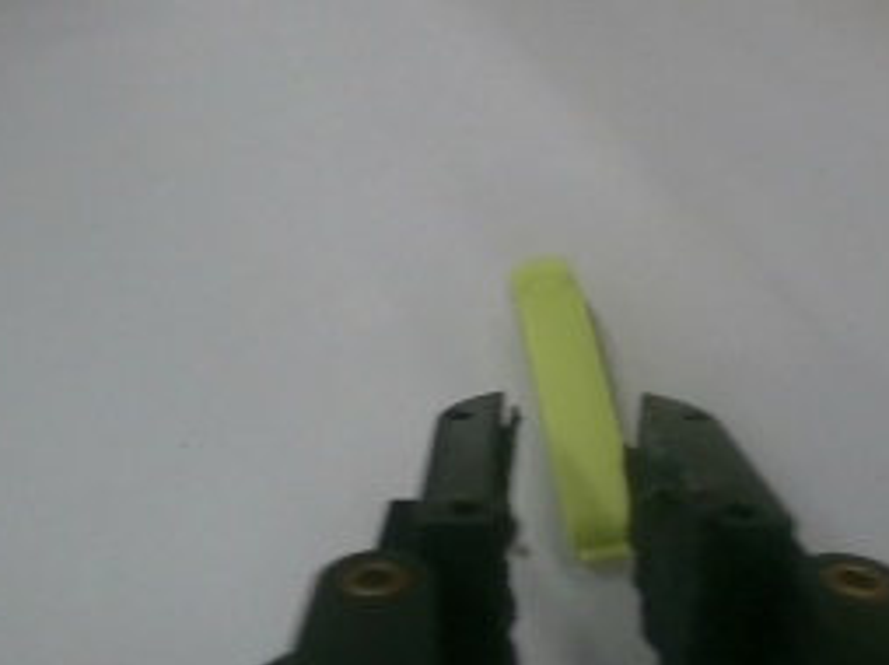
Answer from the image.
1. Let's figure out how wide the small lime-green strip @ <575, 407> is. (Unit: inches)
0.5in
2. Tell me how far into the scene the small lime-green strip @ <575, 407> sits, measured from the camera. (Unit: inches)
5.6in
